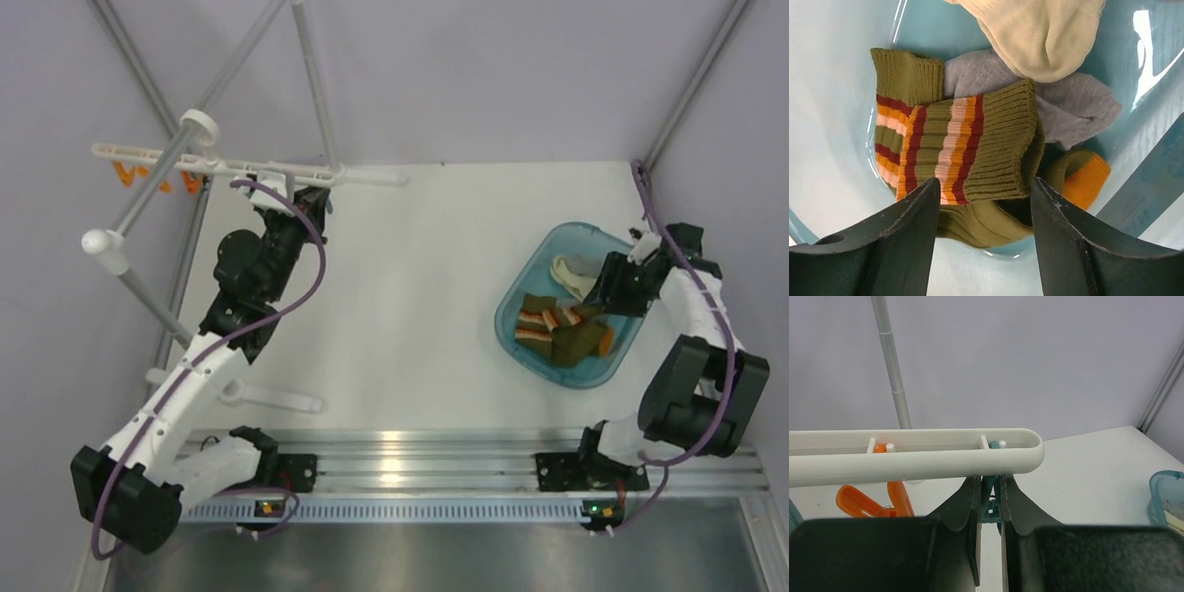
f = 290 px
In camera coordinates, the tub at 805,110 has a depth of 31.0 centimeters.
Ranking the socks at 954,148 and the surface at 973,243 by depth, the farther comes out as the surface at 973,243.
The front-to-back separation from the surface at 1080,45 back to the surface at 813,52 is 11.8 centimeters.
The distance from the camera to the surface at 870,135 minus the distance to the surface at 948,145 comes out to 9.0 centimeters.
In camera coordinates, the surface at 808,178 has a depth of 36.0 centimeters.
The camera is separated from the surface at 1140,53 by 17.3 centimeters.
